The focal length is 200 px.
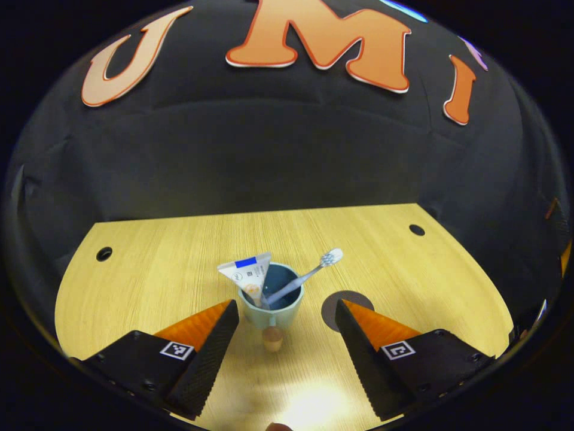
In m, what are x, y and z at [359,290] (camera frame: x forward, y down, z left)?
(0.347, 0.173, -0.150)

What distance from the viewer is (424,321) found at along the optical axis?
0.265m

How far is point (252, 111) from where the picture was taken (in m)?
0.320

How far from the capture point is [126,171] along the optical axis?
0.342 m

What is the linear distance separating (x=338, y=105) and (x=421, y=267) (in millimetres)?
486

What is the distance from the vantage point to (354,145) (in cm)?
40.6

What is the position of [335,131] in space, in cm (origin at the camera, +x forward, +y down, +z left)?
(37.6, -20.9, -10.6)

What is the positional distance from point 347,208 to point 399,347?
0.555 m

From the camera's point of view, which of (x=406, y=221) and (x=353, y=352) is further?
(x=406, y=221)

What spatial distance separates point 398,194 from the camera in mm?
553

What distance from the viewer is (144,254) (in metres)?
0.379

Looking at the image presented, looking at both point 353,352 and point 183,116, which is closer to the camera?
point 353,352

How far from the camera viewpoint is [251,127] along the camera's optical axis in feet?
1.134

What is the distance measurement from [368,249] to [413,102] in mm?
447

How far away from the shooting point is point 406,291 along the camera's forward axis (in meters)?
0.339

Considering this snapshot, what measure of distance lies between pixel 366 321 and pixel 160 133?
0.472m
